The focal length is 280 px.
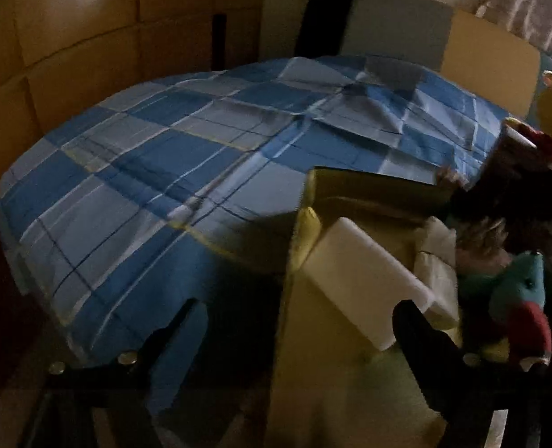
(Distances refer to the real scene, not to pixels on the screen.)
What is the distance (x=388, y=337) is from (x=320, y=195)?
16.4cm

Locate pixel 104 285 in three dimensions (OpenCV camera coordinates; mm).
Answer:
(-161, 56, 216)

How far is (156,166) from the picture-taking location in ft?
1.133

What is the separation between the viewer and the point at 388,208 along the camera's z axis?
0.935 ft

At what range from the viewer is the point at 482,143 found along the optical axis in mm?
472

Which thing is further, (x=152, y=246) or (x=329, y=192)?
(x=329, y=192)

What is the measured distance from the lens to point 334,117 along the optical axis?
45.8 centimetres

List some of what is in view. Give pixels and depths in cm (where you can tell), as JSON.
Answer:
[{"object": "dark upright roll", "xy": [328, 4], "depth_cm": 81.3}, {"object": "pale folded cloth", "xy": [440, 267], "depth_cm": 20.6}, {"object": "blue checked cover", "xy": [159, 164], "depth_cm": 34.9}, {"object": "white foam block", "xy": [363, 280], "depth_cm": 19.2}, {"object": "padded tan headboard wall", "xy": [55, 26]}, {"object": "flat cardboard sheet", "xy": [488, 57], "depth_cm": 60.6}]

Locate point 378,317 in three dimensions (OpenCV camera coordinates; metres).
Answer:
(0.073, 0.068, 0.181)

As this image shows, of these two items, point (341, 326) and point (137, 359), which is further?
point (341, 326)

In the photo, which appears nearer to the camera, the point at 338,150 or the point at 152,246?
the point at 152,246

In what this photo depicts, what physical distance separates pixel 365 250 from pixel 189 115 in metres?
0.407

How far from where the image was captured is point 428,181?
13.49 inches

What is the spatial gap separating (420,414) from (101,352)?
0.258 meters

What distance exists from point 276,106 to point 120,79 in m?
0.548

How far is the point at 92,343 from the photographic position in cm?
18.0

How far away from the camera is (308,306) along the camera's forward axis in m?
0.214

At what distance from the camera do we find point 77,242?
247mm
